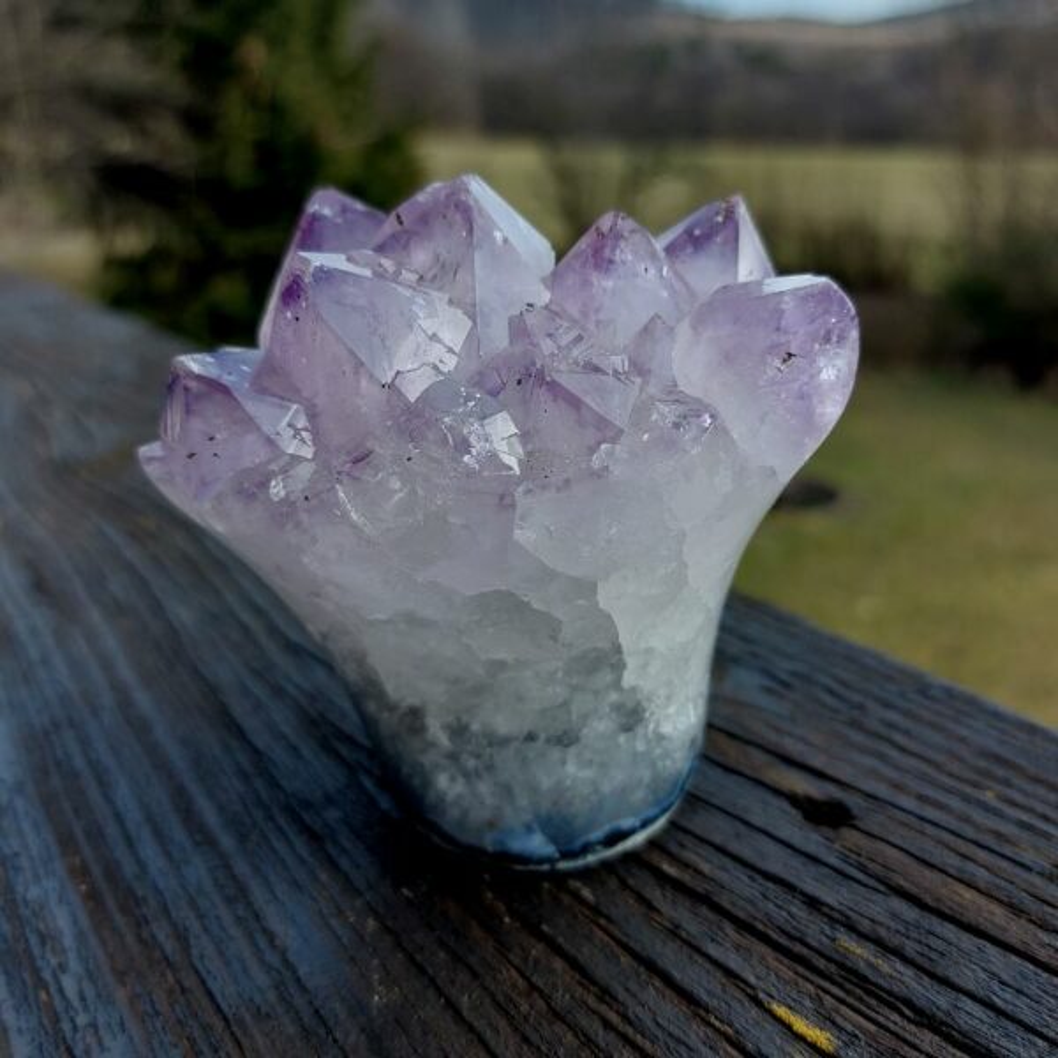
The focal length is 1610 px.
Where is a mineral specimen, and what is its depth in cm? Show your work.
Pixel: (512, 489)
Endpoints: (475, 177), (533, 859)
Apparent size = √((533 − 475)² + (859 − 177)²) = 684 px
Physical size ≈ 8.5 cm
Distance from the camera = focal length × physical size / apparent size = 1610 × 8.5 / 684 = 20.0 cm
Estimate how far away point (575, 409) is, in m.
0.187
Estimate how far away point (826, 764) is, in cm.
23.9
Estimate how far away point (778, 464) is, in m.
0.202
